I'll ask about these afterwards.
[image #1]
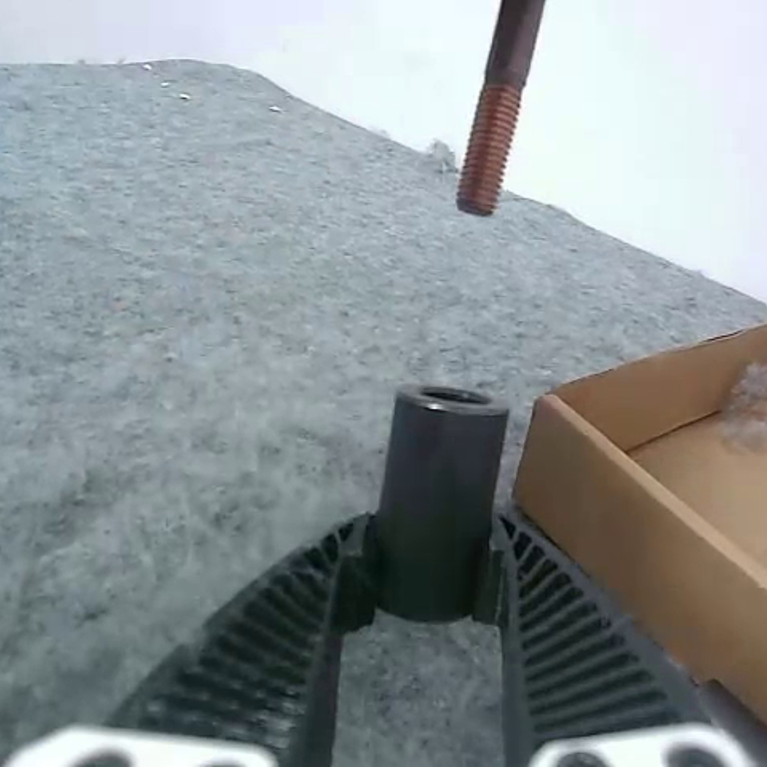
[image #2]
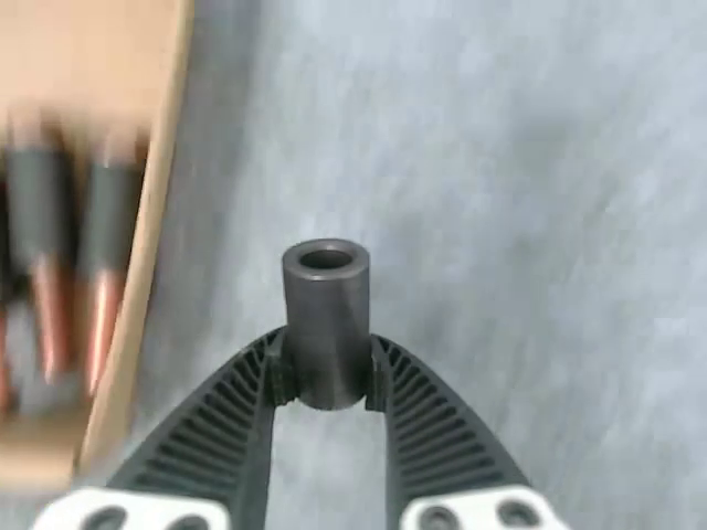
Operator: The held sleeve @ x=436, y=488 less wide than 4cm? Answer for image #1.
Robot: yes
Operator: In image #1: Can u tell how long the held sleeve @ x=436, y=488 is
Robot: approx. 4.0cm
